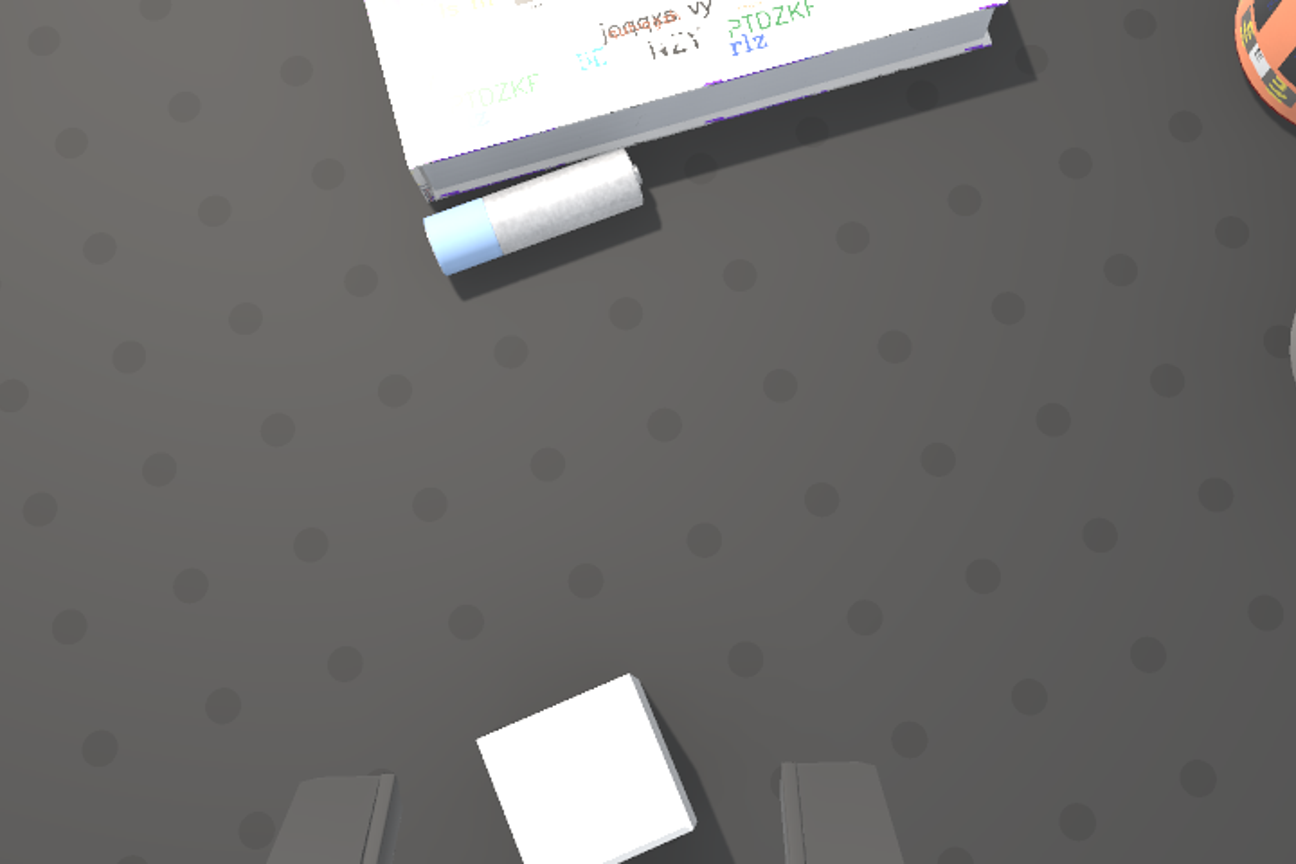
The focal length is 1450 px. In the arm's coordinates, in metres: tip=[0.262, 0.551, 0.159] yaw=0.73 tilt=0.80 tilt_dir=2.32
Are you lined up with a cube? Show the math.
Cube: at (589, 780)
Spot straight below the gripper: (675, 755)
Offset right in the image ≈ -0.015 m
Offset up in the image ≈ -0.004 m
Image right, in the arm's axes = (cos(yaw), sin(yaw)) = (cos(0.73), sin(0.73)) = (0.745, 0.667)
Image up, in the arm's axes = (-sin(yaw), cos(yaw)) = (-0.667, 0.745)
Move = offset right × image right + offset up × image up = -0.015 × (0.745, 0.667) + (-0.004) × (-0.667, 0.745) = (-0.009, -0.013) m
New position = tip + move = (0.262, 0.551) + (-0.009, -0.013) = (0.253, 0.538) m
Length of the move = √((-0.009)² + (-0.013)²) = 0.016 m
Lined up (within 0.02 m)? 0.016 < 0.02, so yes
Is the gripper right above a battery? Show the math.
Battery: at (533, 211)
Spot straight below the gripper: (675, 755)
Offset right in the image ≈ -0.029 m
Offset up in the image ≈ 0.124 m
Image right, in the arm's axes = (cos(yaw), sin(yaw)) = (cos(0.73), sin(0.73)) = (0.745, 0.667)
Image up, in the arm's axes = (-sin(yaw), cos(yaw)) = (-0.667, 0.745)
Move = offset right × image right + offset up × image up = -0.029 × (0.745, 0.667) + 0.124 × (-0.667, 0.745) = (-0.104, 0.073) m
New position = tip + move = (0.262, 0.551) + (-0.104, 0.073) = (0.158, 0.624) m
Length of the move = √((-0.104)² + 0.073²) = 0.127 m
Lined up (within 0.02 m)? 0.127 ≥ 0.02, so no
